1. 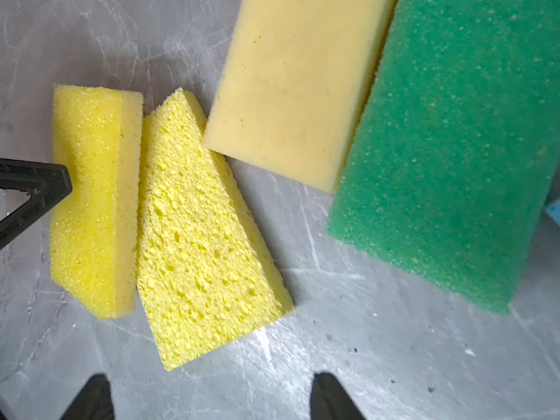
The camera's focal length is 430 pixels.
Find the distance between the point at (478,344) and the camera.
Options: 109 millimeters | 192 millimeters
192 millimeters
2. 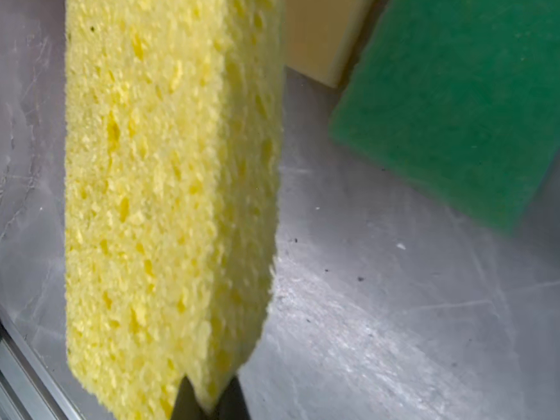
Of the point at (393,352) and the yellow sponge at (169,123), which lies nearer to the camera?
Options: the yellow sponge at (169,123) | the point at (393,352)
the yellow sponge at (169,123)
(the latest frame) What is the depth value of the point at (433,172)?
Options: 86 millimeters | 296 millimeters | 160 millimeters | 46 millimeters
160 millimeters
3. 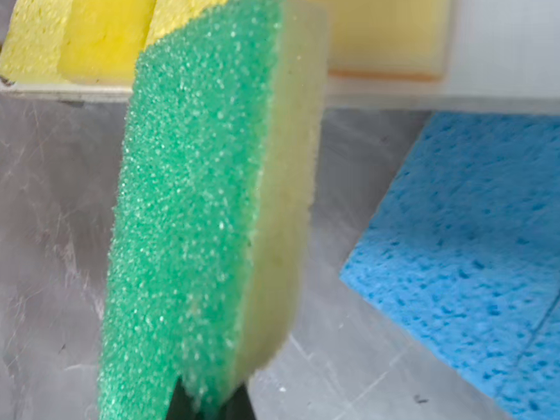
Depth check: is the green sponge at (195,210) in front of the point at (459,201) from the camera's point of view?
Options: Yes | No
Yes
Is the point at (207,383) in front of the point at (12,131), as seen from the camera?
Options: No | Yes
Yes
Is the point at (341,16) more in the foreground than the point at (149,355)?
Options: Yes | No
No
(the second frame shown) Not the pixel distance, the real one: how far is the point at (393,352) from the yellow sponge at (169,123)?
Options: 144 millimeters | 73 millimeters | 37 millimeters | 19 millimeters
144 millimeters
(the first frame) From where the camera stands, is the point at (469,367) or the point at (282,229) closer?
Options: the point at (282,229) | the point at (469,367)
the point at (469,367)
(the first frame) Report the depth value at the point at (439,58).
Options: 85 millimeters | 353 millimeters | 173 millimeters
173 millimeters
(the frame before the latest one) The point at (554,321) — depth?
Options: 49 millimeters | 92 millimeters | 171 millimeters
171 millimeters
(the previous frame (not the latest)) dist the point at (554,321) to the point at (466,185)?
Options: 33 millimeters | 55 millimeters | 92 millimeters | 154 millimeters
55 millimeters
